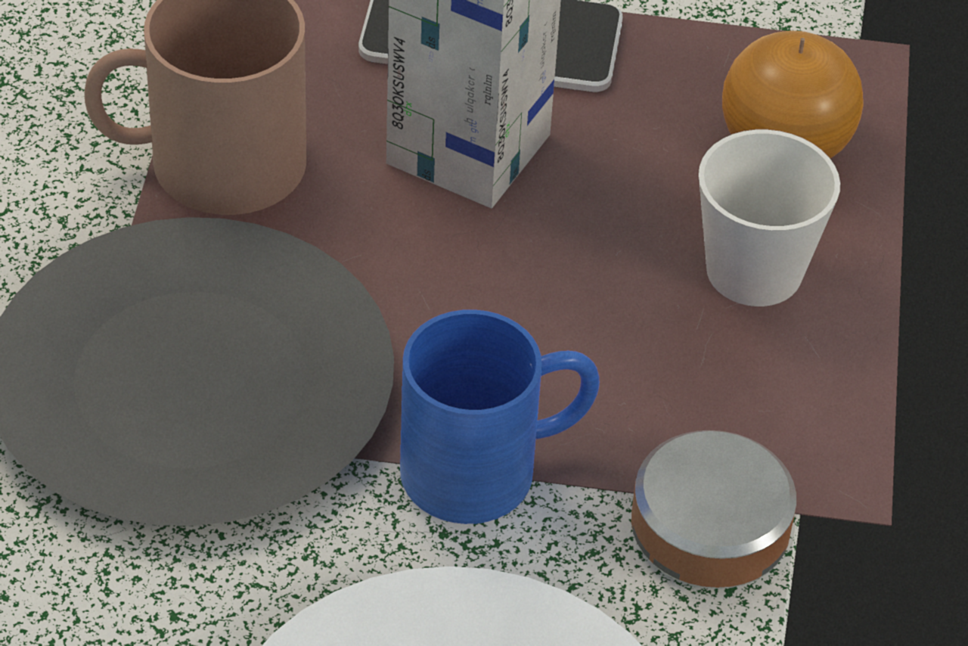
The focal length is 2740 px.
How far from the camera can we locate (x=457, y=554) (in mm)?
1447

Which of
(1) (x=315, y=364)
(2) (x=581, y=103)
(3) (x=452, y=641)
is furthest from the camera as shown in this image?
(2) (x=581, y=103)

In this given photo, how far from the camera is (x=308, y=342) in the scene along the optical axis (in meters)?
1.534

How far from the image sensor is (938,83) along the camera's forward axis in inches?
121.15

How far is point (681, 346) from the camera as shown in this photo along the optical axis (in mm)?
1550

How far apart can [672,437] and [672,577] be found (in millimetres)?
77

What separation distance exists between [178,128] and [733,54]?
14.48 inches

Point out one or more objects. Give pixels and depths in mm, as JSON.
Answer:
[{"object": "mug", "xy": [218, 120], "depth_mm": 1548}, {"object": "cup", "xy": [764, 196], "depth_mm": 1587}]

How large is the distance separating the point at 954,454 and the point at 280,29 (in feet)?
4.258

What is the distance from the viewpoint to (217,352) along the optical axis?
1.528 metres

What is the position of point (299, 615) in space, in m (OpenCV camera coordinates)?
(-0.093, 0.148, 1.392)

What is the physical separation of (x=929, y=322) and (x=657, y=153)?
48.72 inches

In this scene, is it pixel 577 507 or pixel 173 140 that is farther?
pixel 173 140

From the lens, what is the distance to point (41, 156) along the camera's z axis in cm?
163.2

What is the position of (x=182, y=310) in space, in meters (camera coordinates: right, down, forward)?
(-0.170, -0.007, 1.548)

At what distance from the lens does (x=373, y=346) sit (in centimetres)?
152.2

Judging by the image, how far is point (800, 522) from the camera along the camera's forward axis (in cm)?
265.3

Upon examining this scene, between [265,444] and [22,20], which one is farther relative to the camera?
[22,20]
